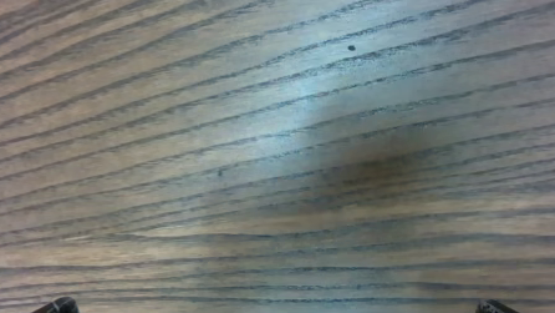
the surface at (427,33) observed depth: 13.7 cm
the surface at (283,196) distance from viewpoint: 15.0 cm
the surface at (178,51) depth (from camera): 15.3 cm
